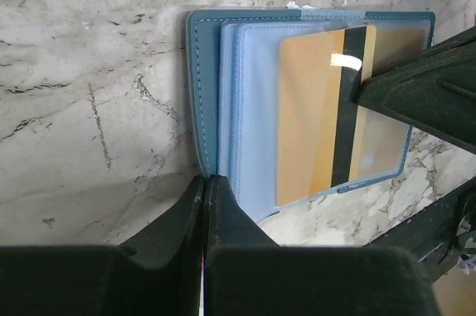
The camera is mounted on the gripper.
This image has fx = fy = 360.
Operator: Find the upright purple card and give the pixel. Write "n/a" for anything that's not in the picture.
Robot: n/a
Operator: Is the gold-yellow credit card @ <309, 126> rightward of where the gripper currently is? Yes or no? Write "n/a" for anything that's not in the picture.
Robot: yes
